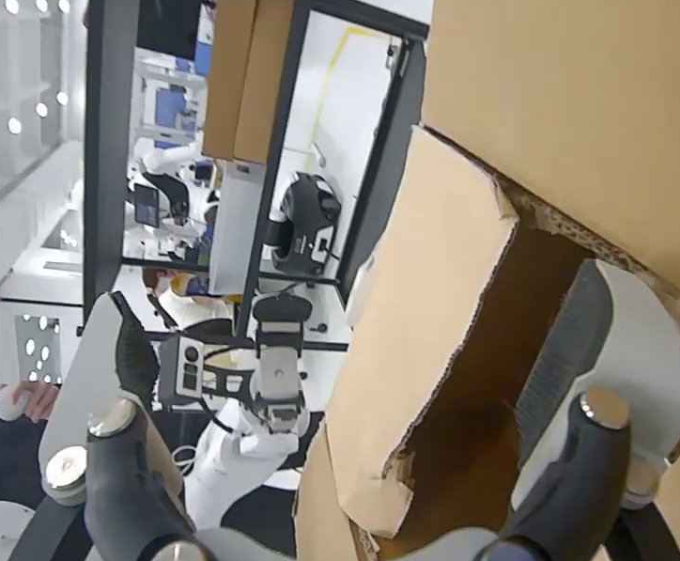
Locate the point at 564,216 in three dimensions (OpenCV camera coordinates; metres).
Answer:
(0.071, -0.019, 0.138)

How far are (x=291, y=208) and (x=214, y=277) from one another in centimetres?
130.7

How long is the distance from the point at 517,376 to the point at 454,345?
0.752 feet

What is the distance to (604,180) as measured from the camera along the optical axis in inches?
4.63

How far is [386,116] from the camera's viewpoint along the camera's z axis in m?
1.214

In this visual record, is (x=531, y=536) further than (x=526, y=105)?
No

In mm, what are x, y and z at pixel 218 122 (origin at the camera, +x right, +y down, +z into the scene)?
(-224, -285, 829)

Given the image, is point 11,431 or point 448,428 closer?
point 448,428

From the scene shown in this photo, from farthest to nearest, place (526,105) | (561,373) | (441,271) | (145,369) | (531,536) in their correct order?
1. (441,271)
2. (526,105)
3. (145,369)
4. (561,373)
5. (531,536)

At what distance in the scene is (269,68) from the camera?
0.780 metres

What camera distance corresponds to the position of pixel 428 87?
222mm

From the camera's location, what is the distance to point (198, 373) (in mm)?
478

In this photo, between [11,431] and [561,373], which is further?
[11,431]

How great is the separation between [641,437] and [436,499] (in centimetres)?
26.7

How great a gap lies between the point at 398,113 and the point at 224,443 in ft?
2.900

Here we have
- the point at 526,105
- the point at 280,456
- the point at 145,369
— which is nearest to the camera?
the point at 145,369

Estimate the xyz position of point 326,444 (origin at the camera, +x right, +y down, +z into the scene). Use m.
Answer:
(-0.009, 0.122, 0.346)

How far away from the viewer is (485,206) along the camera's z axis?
170 millimetres

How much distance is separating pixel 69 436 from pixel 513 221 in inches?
5.40

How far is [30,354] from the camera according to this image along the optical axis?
5.047 m

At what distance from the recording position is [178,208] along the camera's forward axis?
2.225 meters

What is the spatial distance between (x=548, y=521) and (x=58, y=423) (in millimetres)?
85

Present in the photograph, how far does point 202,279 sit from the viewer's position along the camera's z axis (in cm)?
110.4
